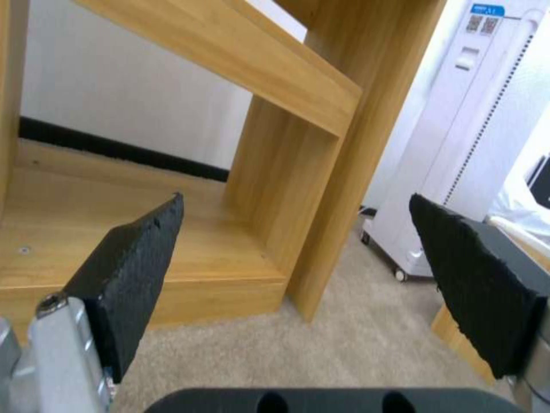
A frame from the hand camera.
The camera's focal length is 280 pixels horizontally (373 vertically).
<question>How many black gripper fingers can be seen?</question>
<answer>There are two black gripper fingers.</answer>
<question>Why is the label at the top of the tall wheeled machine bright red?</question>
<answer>It isn't red; the label is blue.</answer>
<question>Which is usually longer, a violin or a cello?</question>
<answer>A cello.</answer>
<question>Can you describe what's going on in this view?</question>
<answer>A gripper with two dark, wedge-shaped fingers is held in front of a piece of light wooden furniture with open shelving. To the right, a tall white machine on casters stands on a beige floor. The view is tilted, with a pale wall behind the furniture.</answer>
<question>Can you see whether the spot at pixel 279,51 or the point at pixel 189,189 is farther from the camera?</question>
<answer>the point at pixel 189,189</answer>
